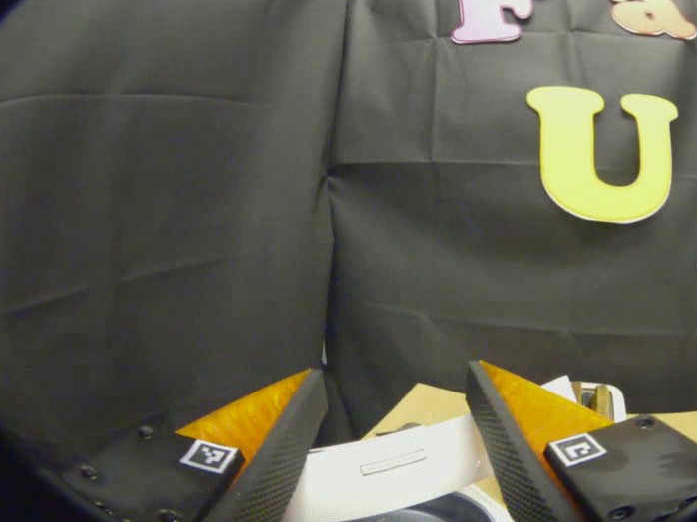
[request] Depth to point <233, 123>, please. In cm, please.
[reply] The camera is 61.5 cm from point <233, 123>.
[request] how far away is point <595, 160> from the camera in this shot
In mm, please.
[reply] I'd estimate 458 mm.
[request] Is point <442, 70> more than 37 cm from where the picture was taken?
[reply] yes
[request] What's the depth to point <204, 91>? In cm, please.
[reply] Its depth is about 54.1 cm.
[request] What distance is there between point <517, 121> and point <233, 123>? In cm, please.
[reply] That's roughly 61.9 cm.
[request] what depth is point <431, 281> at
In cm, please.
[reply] Roughly 70.7 cm from the viewpoint.
